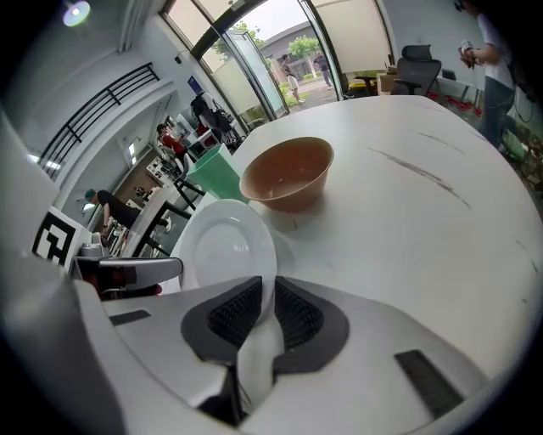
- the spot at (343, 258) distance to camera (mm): 104
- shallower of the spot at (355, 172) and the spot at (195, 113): spot at (355, 172)
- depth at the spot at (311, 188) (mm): 114
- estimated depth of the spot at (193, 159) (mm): 2847
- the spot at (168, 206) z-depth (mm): 714
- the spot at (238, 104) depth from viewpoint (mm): 2531
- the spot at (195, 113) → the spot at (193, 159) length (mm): 1145
